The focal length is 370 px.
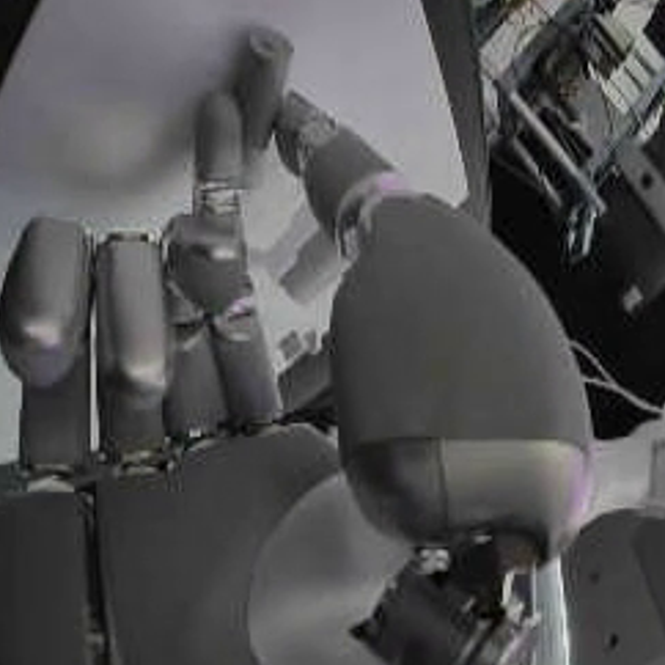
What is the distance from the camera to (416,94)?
176mm

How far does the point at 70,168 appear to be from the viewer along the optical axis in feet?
0.310

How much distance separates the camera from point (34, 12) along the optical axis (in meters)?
0.055

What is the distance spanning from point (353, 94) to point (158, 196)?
0.299 feet

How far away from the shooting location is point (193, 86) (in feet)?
0.330

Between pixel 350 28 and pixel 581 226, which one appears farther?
pixel 581 226

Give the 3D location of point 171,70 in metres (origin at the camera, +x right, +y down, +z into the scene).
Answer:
(-0.048, -0.062, 0.091)

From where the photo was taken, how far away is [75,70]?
72mm

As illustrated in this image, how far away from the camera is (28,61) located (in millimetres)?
62

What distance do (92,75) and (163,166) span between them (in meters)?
0.042

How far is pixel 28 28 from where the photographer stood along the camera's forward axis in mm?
56

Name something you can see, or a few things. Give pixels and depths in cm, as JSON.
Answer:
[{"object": "board", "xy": [158, 1], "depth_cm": 7.3}, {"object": "small grey peg", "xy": [259, 64], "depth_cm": 9.9}]

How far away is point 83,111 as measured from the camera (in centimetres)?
8.3

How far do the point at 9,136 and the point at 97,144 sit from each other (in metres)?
0.029

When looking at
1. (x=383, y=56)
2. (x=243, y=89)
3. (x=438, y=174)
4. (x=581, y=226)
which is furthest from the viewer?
(x=581, y=226)

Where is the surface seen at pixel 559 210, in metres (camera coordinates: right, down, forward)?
(0.904, -0.334, 1.287)

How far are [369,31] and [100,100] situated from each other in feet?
0.340
